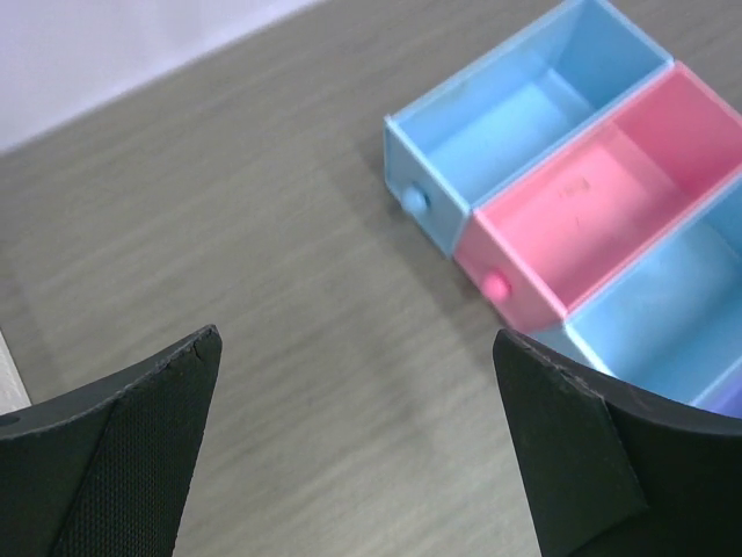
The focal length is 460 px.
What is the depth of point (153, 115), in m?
0.35
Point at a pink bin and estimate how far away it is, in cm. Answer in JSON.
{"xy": [552, 238], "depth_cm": 32.0}
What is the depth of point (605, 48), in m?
0.30
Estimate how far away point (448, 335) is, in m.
0.31
